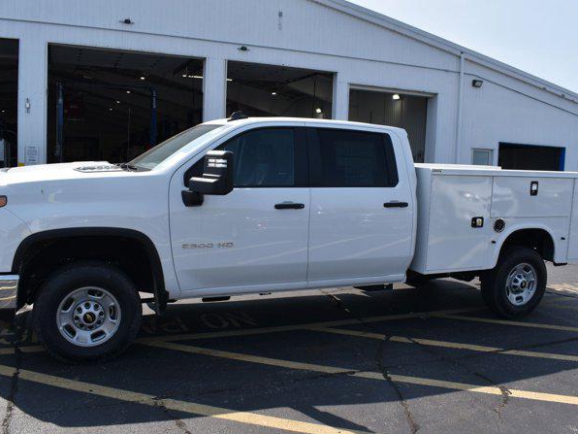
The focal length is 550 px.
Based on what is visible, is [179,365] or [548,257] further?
[548,257]

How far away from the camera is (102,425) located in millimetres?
3640

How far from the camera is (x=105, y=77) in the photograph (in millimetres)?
23894

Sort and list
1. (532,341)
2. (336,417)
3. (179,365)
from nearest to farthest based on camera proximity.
(336,417), (179,365), (532,341)

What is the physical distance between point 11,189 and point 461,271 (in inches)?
178

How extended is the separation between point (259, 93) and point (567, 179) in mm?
18218

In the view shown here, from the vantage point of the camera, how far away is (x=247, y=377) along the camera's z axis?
453 centimetres

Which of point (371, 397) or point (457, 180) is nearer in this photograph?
point (371, 397)

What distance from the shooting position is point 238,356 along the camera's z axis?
5.00m

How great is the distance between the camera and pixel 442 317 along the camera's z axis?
6.55 m

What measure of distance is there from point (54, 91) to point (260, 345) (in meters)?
29.0

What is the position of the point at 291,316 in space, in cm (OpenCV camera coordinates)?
(3, 116, 640)

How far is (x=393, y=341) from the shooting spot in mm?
5579

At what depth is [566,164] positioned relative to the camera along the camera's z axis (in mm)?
19641

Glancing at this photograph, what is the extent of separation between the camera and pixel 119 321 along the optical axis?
15.3ft

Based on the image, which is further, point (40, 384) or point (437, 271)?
point (437, 271)

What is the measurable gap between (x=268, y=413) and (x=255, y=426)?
21cm

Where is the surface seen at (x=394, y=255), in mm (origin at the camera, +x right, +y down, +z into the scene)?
(1081, 399, 5631)

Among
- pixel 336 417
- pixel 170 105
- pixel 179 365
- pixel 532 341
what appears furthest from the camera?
pixel 170 105

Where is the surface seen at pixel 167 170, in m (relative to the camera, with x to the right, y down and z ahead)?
(-1.04, -0.40, 4.69)

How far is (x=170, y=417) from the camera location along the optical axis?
149 inches

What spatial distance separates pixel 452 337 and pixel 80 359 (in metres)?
3.68

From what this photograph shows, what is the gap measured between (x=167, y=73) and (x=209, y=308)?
15.2 metres
